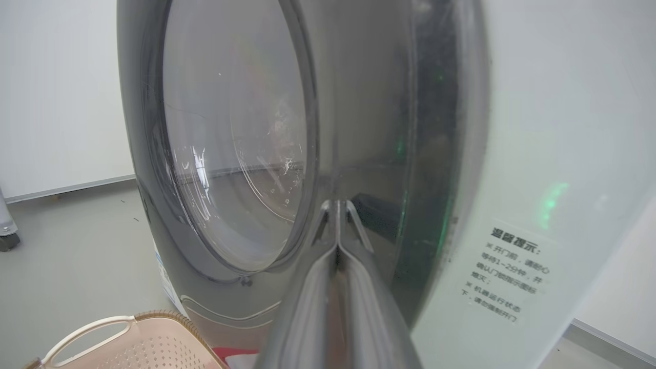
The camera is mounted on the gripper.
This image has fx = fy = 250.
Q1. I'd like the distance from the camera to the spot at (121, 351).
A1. approx. 340 mm

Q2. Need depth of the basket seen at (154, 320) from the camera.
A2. approx. 361 mm

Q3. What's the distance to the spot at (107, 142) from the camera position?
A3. approx. 841 mm

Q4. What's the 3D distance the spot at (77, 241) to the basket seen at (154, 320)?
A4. approx. 605 mm

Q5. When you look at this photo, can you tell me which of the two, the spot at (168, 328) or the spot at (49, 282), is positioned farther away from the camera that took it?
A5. the spot at (49, 282)

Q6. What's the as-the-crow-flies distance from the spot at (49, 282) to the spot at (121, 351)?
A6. approx. 427 mm

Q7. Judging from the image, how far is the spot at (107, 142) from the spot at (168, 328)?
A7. approx. 808 mm

